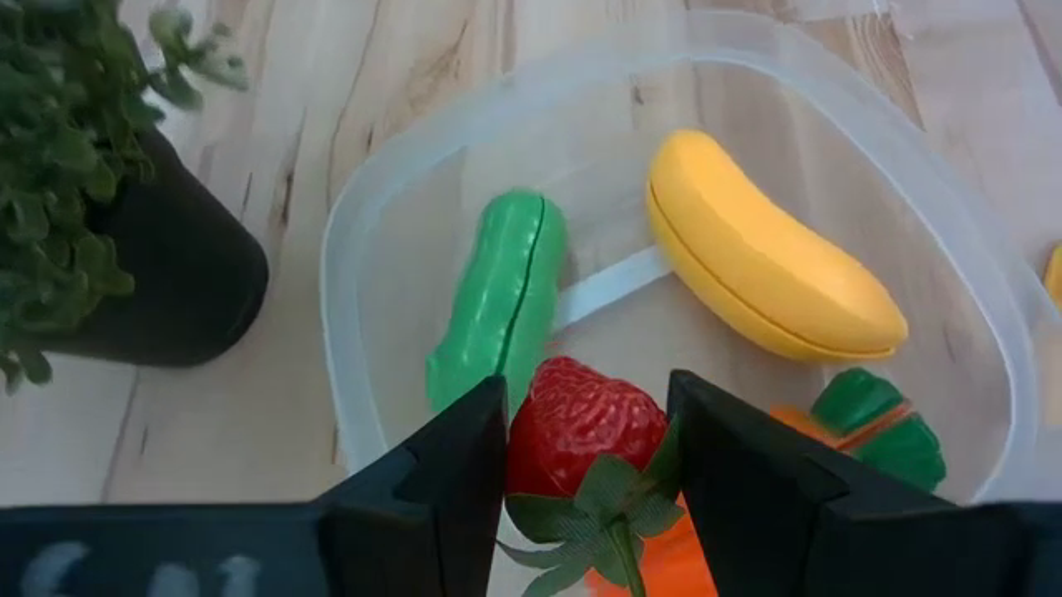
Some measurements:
**Question:** Would cropping away the right half of the photo leave the banana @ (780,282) in it? Format: JSON
**Answer:** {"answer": "no"}

**Question:** Which side of the red strawberry @ (588,417), right or left as the camera sees it, would you poke so that it slides farther from the banana? Format: JSON
**Answer:** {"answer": "right"}

**Question:** If a gradient fades the image to black at its top edge, which of the tupperware or the banana would be dimmed more? Format: JSON
**Answer:** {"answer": "the tupperware"}

**Question:** Considering only the banana and the red strawberry @ (588,417), is the banana in the foreground or the background? Format: JSON
**Answer:** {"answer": "the background"}

